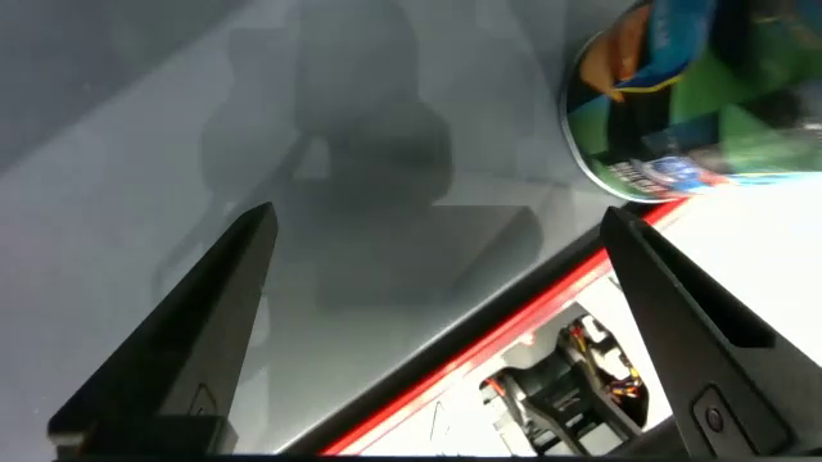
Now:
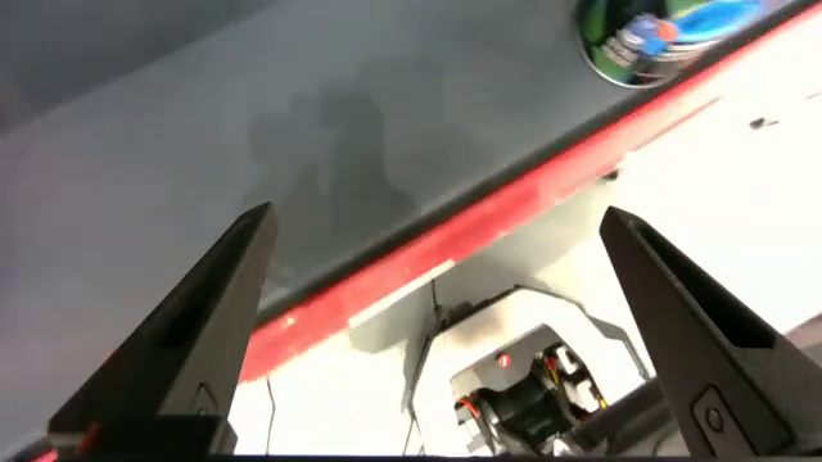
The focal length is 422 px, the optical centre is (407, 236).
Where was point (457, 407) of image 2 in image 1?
[482, 386]
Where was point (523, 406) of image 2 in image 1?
[549, 381]
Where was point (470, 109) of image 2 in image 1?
[450, 202]
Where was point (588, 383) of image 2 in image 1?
[617, 351]
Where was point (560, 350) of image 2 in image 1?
[587, 319]
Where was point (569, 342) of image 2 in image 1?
[596, 312]
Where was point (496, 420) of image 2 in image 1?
[522, 396]
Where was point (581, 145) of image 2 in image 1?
hidden
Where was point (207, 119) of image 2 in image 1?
[76, 264]
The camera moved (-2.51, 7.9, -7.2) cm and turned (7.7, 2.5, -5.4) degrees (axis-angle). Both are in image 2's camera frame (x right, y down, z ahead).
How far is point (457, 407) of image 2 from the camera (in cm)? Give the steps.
Same point in image 1: (482, 386)
Lens distortion: small
Corrected for the turn = (482, 386) rotated by (-7.7, -2.5, 5.4) degrees = (449, 458)
Parallax in y = 458 - 407 = 51 px
Pixels from centre = 458 - 236 = 222 px
Depth = (focal length × move down - pixels from centre × move ahead) / parallax = (422 × 7.9 - 222 × (-7.2)) / 51 = (3333.8 - (-1598.4)) / 51 = 4932.2 / 51 = 96.7 cm
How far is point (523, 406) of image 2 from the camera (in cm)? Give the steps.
Same point in image 1: (549, 381)
Lens distortion: small
Corrected for the turn = (549, 381) rotated by (-7.7, -2.5, 5.4) degrees = (519, 458)
Parallax in y = 458 - 406 = 52 px
Pixels from centre = 458 - 236 = 222 px
Depth = (focal length × move down - pixels from centre × move ahead) / parallax = (422 × 7.9 - 222 × (-7.2)) / 52 = (3333.8 - (-1598.4)) / 52 = 4932.2 / 52 = 94.8 cm
